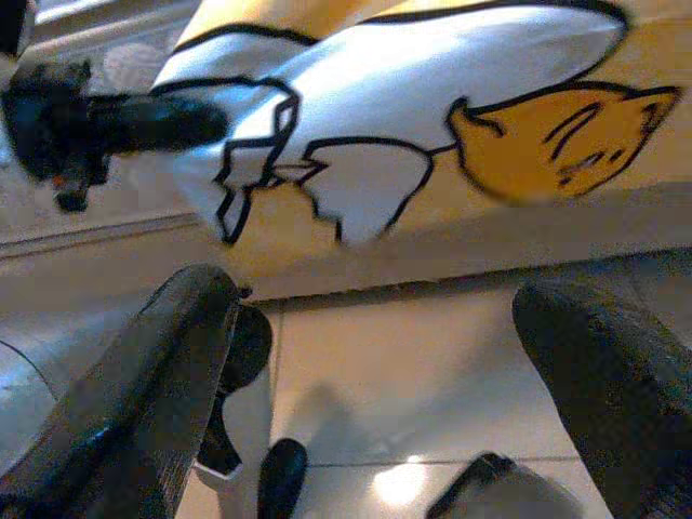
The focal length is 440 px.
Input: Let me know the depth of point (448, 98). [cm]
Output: 27.0 centimetres
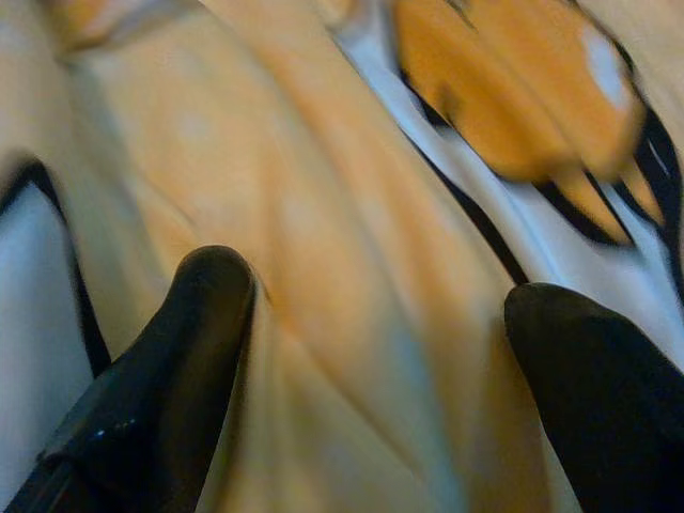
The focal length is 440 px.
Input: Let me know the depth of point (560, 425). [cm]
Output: 7.8 centimetres
